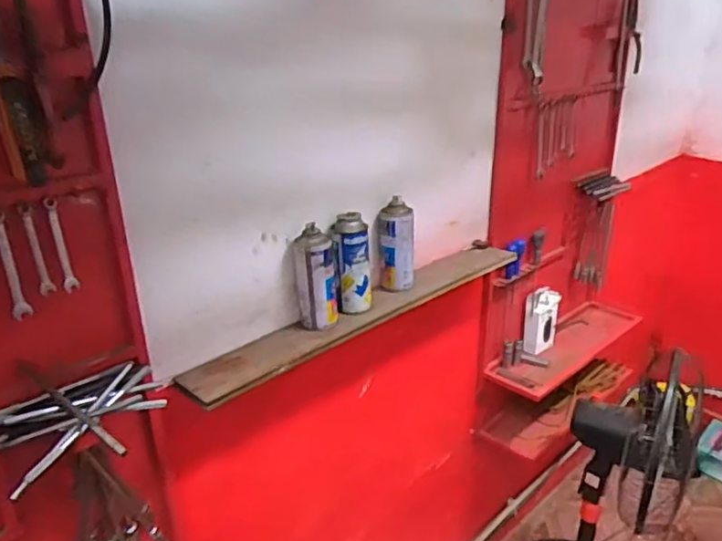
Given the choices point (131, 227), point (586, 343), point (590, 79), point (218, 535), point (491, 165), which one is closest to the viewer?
point (131, 227)

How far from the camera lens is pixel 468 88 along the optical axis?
49.05 inches

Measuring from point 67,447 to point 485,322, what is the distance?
1.025 metres

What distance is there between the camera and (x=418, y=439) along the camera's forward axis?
1.436 meters

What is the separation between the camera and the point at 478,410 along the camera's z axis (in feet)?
5.354

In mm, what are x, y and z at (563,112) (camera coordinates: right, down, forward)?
(483, -376, 1441)

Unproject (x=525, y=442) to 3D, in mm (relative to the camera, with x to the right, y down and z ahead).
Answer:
(414, 432, 1535)

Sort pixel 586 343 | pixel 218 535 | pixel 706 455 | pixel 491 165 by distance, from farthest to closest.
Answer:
pixel 706 455 > pixel 586 343 > pixel 491 165 > pixel 218 535

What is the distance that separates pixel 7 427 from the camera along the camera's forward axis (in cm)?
68.1

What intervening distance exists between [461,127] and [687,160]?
1201 millimetres

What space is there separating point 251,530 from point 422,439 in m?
0.483

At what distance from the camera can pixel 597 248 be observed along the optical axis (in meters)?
1.696

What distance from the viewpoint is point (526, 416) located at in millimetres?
1685

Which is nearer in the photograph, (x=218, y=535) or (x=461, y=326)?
(x=218, y=535)

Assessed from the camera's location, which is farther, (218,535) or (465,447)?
(465,447)

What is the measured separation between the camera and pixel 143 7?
76.1cm

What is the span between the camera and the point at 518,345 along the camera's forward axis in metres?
1.582

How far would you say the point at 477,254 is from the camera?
128.6 centimetres

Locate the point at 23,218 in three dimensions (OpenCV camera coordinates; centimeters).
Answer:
(-37.9, -5.8, 67.4)

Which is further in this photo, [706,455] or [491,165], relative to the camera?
[706,455]

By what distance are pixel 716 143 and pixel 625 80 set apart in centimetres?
64.5

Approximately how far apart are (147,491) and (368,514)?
23.57 inches

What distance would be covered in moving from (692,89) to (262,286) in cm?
169.2
